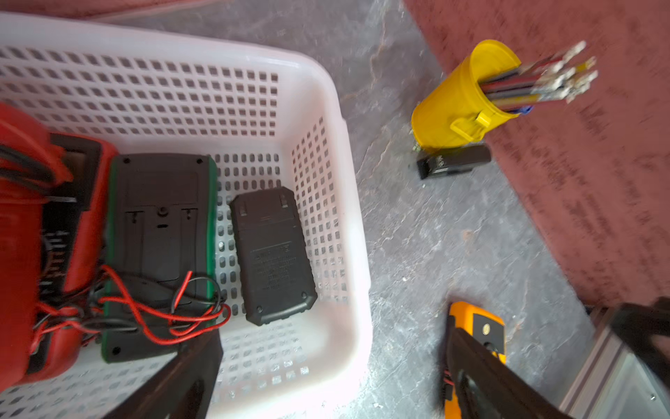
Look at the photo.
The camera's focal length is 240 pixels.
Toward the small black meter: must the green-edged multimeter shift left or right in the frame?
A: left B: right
B: right
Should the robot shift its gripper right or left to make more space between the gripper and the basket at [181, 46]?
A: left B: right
B: right
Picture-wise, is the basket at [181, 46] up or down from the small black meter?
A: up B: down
A: up
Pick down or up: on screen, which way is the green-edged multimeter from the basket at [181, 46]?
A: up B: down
B: down
